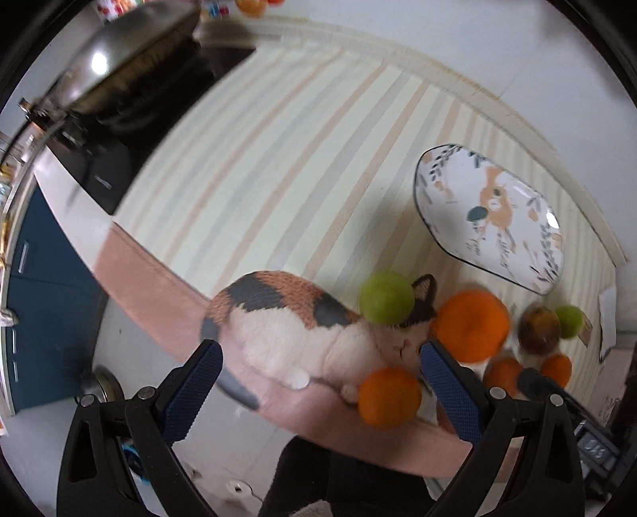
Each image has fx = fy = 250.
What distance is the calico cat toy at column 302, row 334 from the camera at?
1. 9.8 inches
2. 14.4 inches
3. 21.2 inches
1
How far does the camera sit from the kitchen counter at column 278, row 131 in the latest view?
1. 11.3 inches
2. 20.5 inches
1
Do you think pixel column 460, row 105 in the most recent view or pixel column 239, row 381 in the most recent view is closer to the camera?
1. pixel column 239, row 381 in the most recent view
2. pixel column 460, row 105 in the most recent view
1
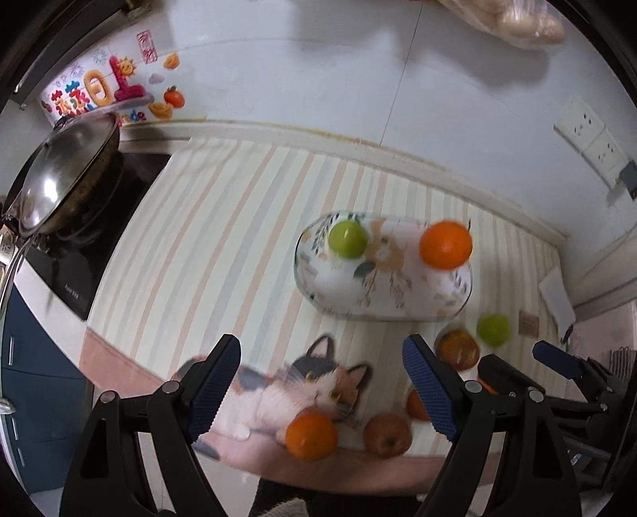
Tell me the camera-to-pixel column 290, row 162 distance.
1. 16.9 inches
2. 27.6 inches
1
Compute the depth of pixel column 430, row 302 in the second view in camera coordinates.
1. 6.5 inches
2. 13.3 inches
2
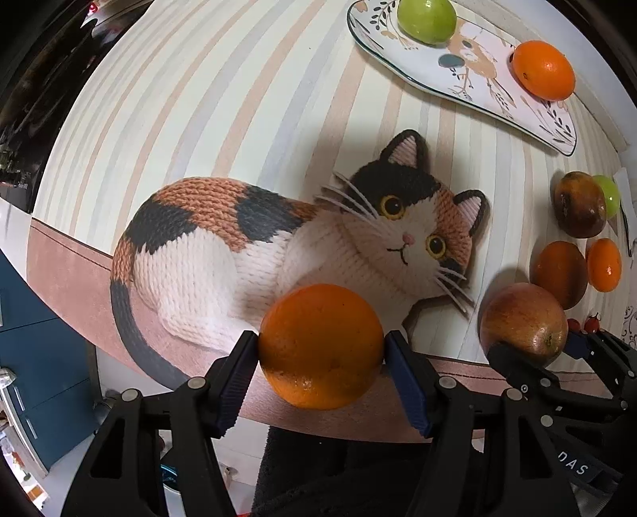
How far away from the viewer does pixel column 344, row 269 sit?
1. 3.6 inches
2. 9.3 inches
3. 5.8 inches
3
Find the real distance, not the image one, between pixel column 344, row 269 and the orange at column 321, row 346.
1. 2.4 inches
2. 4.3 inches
1
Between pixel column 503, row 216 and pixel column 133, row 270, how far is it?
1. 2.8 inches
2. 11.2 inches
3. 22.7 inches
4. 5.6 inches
2
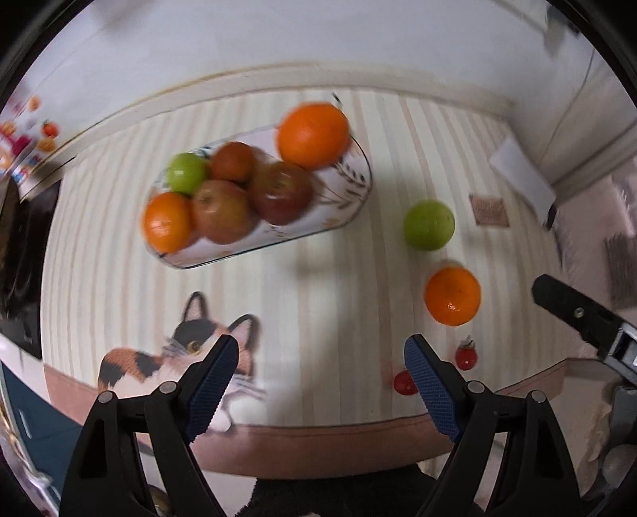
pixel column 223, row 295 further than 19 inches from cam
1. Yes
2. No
2
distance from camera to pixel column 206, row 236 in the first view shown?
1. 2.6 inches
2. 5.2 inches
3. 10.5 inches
3
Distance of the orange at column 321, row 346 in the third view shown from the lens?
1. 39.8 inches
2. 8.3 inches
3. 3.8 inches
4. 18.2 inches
3
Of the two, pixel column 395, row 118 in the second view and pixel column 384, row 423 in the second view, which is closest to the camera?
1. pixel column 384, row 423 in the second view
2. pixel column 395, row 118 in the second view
1
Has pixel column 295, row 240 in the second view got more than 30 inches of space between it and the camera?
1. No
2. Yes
1
